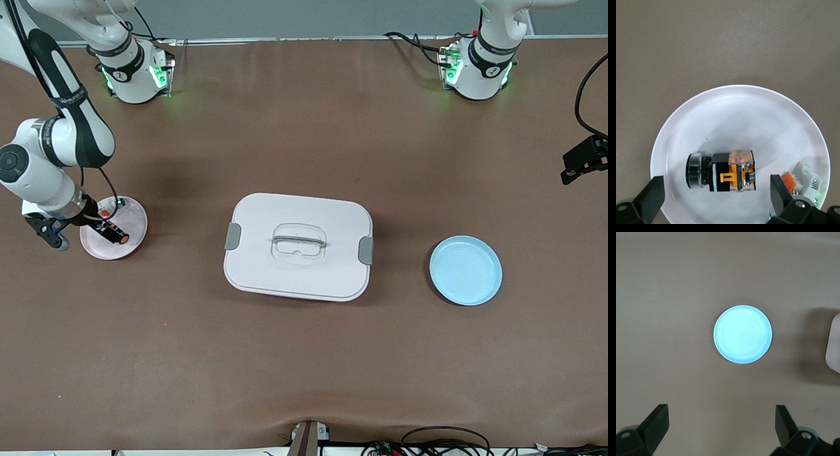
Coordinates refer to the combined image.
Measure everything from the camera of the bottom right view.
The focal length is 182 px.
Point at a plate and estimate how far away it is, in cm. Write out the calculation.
Pixel: (743, 334)
Edges: (716, 347), (769, 321)
Apparent size = √((769 - 716)² + (347 - 321)²) = 59 px
Actual size ≈ 18.8 cm
Depth = focal length × actual size / apparent size = 182 × 18.8 / 59 = 58.0 cm
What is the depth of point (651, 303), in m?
0.576
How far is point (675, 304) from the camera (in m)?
0.578
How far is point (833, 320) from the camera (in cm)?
57.5
